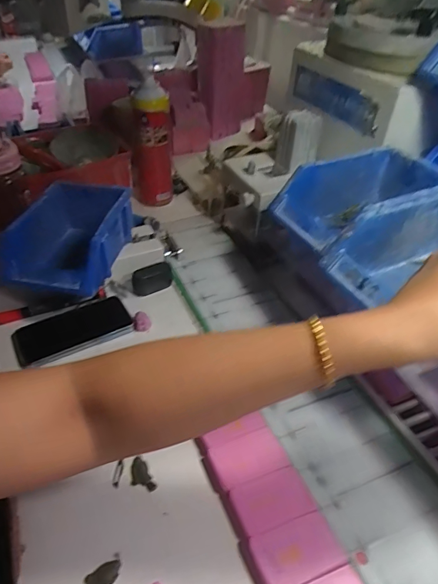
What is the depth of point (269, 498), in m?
0.372
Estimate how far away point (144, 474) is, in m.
0.403
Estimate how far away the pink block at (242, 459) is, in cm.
40.7
